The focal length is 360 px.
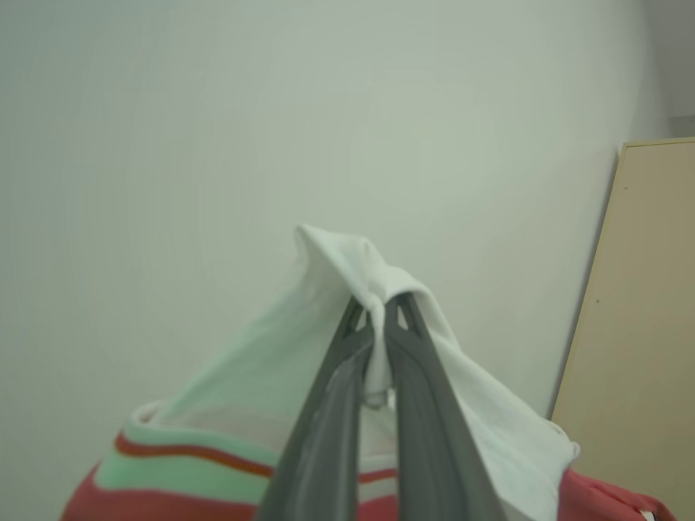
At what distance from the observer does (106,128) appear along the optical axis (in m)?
0.44

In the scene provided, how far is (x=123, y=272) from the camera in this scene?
0.45 meters

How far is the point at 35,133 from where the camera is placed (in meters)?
0.40

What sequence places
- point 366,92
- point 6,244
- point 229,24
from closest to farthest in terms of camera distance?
point 6,244 → point 229,24 → point 366,92

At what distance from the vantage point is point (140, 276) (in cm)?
46.3

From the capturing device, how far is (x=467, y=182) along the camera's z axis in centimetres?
78.0

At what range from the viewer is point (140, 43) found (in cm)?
45.1

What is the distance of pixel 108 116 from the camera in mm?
437

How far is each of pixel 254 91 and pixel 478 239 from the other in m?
0.55

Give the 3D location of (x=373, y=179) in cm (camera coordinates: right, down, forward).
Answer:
(4.9, -15.3, 66.3)

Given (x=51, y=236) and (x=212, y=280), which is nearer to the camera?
(x=51, y=236)

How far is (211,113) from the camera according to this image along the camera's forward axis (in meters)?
0.50

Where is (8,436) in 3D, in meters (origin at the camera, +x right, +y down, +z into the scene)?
(-0.377, 0.196, 0.384)

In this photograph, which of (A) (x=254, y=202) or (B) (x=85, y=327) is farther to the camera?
(A) (x=254, y=202)

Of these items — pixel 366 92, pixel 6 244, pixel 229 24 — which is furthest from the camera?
pixel 366 92

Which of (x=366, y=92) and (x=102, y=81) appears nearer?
(x=102, y=81)

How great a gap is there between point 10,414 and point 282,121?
50.6 cm

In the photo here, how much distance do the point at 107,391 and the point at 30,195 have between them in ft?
0.81

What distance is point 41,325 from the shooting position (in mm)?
403

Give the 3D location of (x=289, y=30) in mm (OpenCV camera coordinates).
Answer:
(-88, -356, 556)

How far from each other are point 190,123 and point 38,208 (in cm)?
20.3

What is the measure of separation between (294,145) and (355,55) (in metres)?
0.21

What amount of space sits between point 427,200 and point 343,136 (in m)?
0.23
